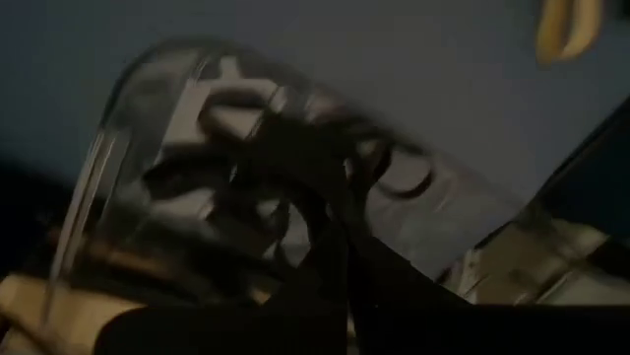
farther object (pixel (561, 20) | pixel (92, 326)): pixel (92, 326)
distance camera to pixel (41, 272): 23.3 centimetres
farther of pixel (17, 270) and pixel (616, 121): pixel (616, 121)
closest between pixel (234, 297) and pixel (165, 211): pixel (165, 211)
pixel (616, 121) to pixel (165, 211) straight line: 37.3 centimetres
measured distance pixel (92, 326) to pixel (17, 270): 8.7 centimetres
